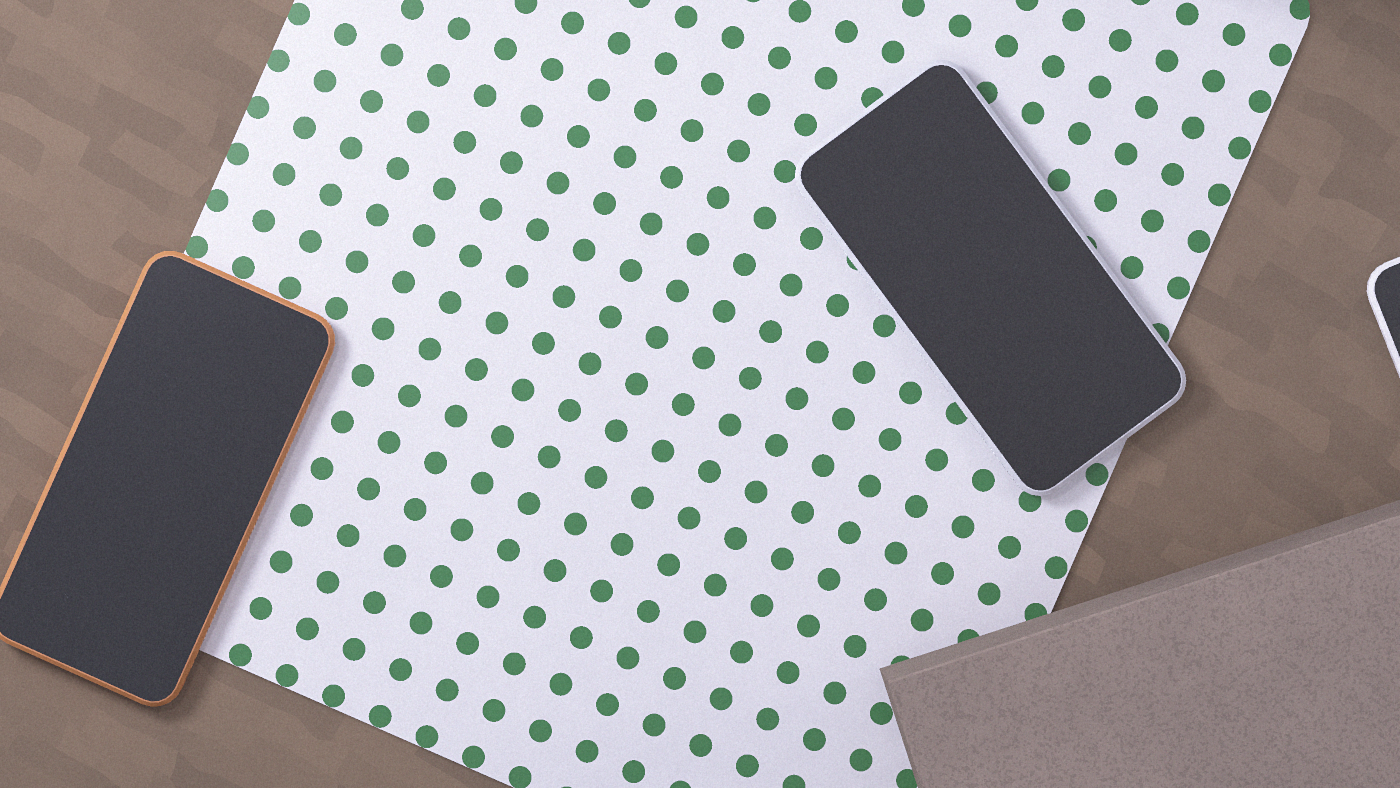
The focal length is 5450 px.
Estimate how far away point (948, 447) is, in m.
2.010
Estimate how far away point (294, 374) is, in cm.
200.2
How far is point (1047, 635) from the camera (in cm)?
191.9
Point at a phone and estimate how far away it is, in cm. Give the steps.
Position in the image: (163, 478)
Opposite edges: (74, 673), (249, 284)
Span in the image = sqrt((249 - 74)**2 + (673 - 284)**2) = 427 px
Physical span ~ 15.7 cm
Distance from the camera = focal length * physical span / span in the image = 5450 * 15.7 / 427 = 200.4 cm
